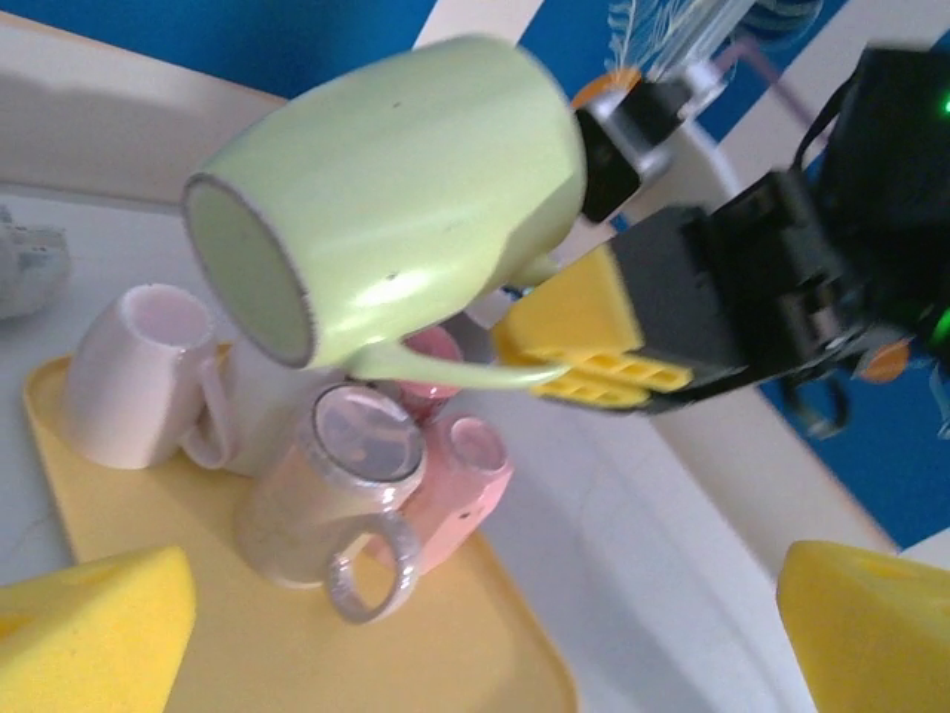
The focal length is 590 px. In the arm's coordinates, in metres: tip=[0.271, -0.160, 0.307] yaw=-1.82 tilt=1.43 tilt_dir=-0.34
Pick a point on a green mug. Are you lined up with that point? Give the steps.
Green mug: at (401, 193)
Spot straight below the gripper: below the picture
Gap right in the picture ≈ -0.034 m
Gap up in the picture ≈ 0.089 m
Picture right, in the arm's axes = (cos(yaw), sin(yaw)) = (cos(-1.82), sin(-1.82)) = (-0.247, -0.969)
Picture up, in the arm's axes = (-sin(yaw), cos(yaw)) = (0.969, -0.247)
Move = gap right × picture right + gap up × picture up = -0.034 × (-0.247, -0.969) + 0.089 × (0.969, -0.247) = (0.095, 0.011) m
Target = tip + move = (0.271, -0.160) + (0.095, 0.011) = (0.366, -0.149) m
Distance to move = √(0.095² + 0.011²) = 0.096 m
Lined up (within 0.02 m)? 0.096 ≥ 0.02, so no
